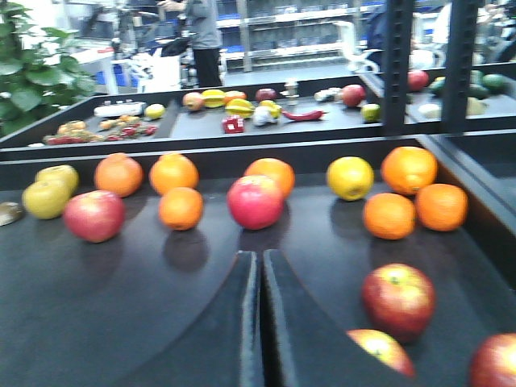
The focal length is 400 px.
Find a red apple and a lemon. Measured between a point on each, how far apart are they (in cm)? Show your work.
Red apple: pixel (93, 214), depth ~ 66.4 cm
Lemon: pixel (350, 175), depth ~ 71.8 cm
Difference in the image plane ~ 44.1 cm
Depth difference = 71.8 - 66.4 = 5.4 cm
Total distance = sqrt(difference in the image plane**2 + depth difference**2) = sqrt(44.1**2 + 5.4**2) = 44.4 cm
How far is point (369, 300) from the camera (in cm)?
43.7
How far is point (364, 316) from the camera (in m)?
0.48
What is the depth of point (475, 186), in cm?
64.5
